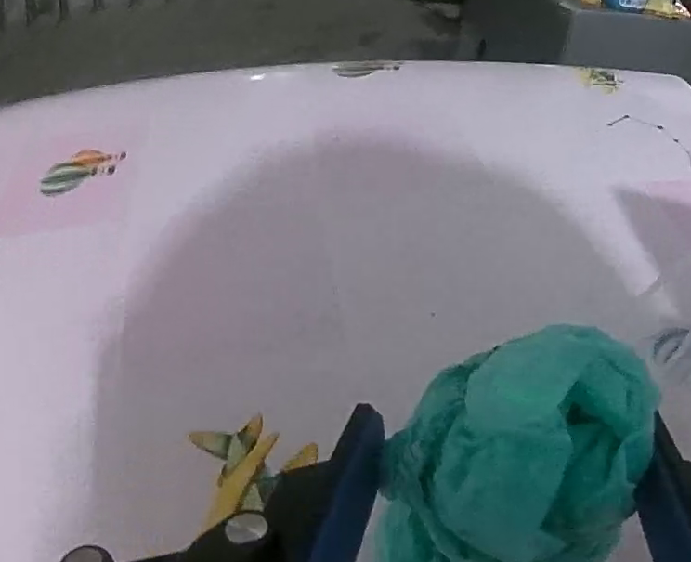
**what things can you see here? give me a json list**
["crumpled green bundle", "dark gripper jaws", "pale pink printed surface", "grey object at the top right"]

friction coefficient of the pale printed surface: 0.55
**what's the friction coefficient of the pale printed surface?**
the pale printed surface has a friction coefficient of 0.55.

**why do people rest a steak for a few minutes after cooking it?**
resting helps the meat hold on to more of its juices when you cut it.

**Which lies at a shorter distance from the camera: the crumpled thin green plastic bag seen at (520, 486) or the pink printed tablecloth seen at (32, 356)?**
the crumpled thin green plastic bag

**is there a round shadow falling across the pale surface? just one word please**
yes

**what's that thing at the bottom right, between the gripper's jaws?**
it's a crumpled green bundle that looks like thin plastic or fabric.

